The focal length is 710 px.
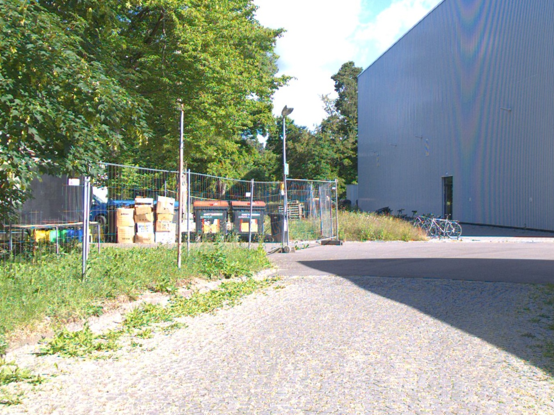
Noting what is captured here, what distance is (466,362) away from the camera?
6.67 m

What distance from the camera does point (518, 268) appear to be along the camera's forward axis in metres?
16.0

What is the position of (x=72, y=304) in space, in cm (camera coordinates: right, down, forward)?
(-252, 114, 884)

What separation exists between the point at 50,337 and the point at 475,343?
184 inches

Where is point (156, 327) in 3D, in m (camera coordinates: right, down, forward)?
(-1.46, 1.39, 8.69)

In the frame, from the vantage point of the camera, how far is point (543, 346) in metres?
7.61

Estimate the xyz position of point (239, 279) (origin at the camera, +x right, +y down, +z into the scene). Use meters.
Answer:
(-0.71, 1.31, 13.59)

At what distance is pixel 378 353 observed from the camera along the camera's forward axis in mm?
6899

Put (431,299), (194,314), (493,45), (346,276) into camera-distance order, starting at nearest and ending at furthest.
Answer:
1. (194,314)
2. (431,299)
3. (346,276)
4. (493,45)

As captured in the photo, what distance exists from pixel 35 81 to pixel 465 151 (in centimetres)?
3807

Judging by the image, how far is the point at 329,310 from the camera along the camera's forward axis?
9891 mm

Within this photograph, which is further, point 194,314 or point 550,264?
point 550,264

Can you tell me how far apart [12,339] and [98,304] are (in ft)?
7.05

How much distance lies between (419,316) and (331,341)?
218 centimetres

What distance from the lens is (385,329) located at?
824 cm

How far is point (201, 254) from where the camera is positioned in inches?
532

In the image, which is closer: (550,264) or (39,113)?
(39,113)

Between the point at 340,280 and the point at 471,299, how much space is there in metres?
3.04

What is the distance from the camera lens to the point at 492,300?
1082 centimetres

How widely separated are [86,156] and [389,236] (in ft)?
63.7

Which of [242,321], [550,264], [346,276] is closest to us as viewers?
[242,321]

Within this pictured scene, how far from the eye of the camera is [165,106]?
2795 cm

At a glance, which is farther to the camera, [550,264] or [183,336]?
[550,264]
